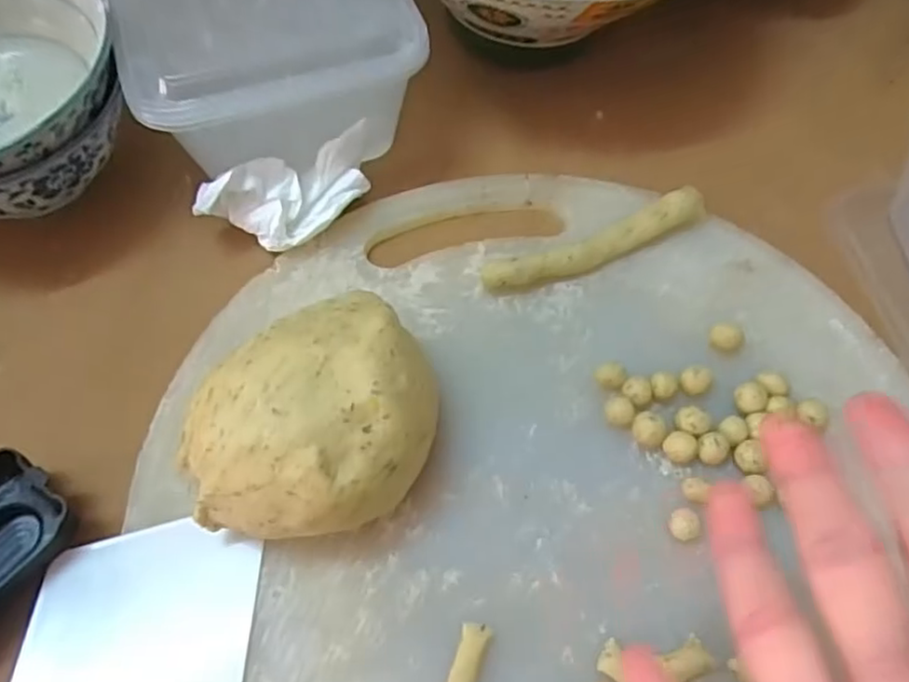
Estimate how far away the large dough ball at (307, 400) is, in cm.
25.9
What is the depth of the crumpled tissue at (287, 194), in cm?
34.1
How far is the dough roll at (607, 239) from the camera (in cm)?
33.6
